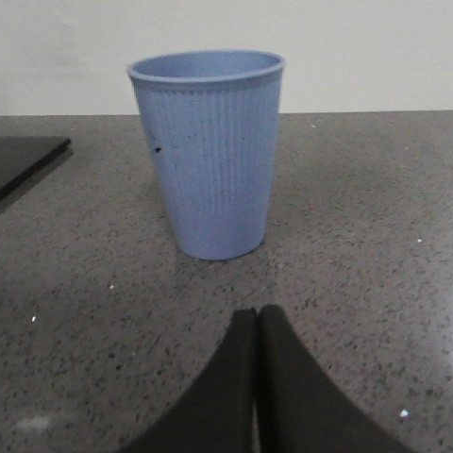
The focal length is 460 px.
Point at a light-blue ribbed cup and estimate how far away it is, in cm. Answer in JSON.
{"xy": [208, 103], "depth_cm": 21.4}
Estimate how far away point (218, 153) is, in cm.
22.8
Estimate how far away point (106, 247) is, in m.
0.292
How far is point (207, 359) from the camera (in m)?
0.206
